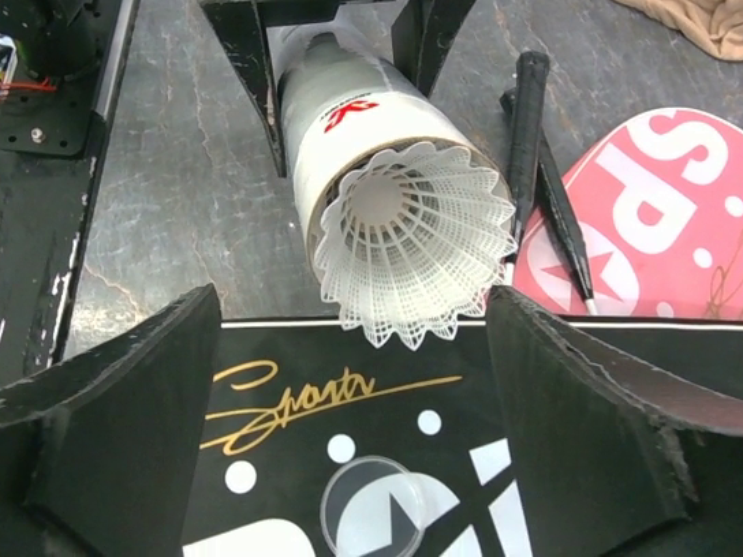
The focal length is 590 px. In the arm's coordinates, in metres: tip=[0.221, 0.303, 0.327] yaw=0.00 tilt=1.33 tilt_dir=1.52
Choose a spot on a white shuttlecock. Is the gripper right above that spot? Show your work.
White shuttlecock: at (415, 243)
Going straight down, the gripper lands at: (279, 425)
Gap right in the picture ≈ 0.031 m
Gap up in the picture ≈ 0.038 m
Picture right, in the arm's axes = (cos(yaw), sin(yaw)) = (cos(0.00), sin(0.00)) = (1.000, 0.000)
Picture up, in the arm's axes = (-sin(yaw), cos(yaw)) = (0.000, 1.000)
Move = gap right × picture right + gap up × picture up = 0.031 × (1.000, 0.000) + 0.038 × (0.000, 1.000) = (0.031, 0.038) m
Goal = tip + move = (0.221, 0.303) + (0.031, 0.038) = (0.252, 0.341) m
Length of the move = √(0.031² + 0.038²) = 0.049 m
Lined up (within 0.02 m)? 0.049 ≥ 0.02, so no
